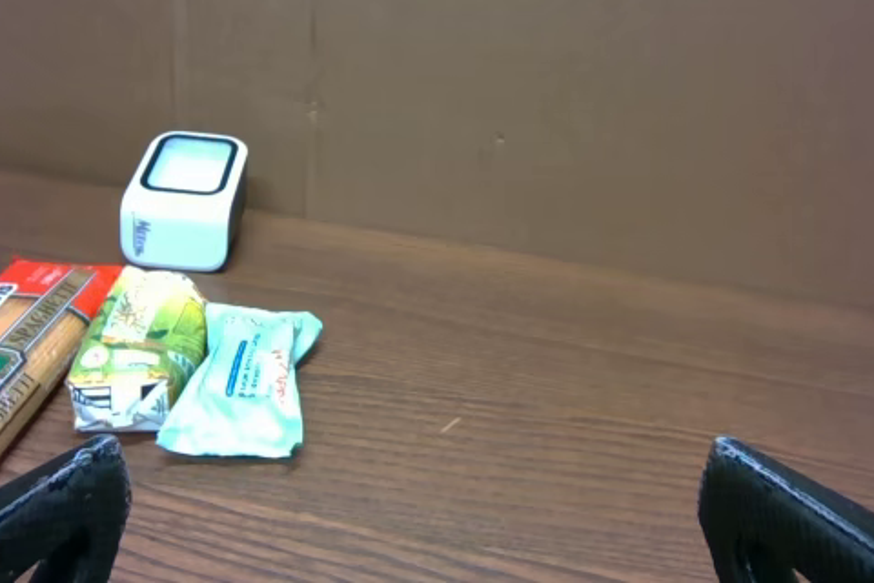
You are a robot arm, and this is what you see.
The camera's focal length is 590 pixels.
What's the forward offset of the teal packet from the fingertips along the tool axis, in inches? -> 7.4
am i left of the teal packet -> no
